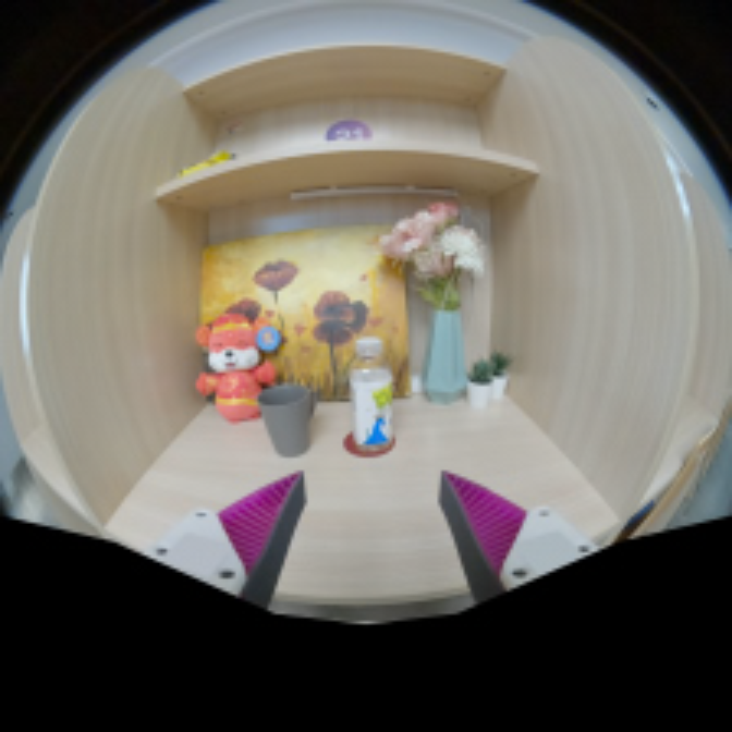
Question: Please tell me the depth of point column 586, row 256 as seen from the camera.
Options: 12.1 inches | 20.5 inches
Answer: 12.1 inches

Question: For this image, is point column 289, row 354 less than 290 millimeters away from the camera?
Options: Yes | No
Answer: No

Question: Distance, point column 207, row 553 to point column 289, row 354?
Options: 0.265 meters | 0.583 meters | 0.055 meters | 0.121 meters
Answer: 0.583 meters

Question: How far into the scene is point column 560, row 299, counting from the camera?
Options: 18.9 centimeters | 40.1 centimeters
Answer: 40.1 centimeters

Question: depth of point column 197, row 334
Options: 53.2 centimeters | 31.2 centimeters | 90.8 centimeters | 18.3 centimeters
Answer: 53.2 centimeters

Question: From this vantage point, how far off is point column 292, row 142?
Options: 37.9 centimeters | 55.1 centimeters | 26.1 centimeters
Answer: 55.1 centimeters

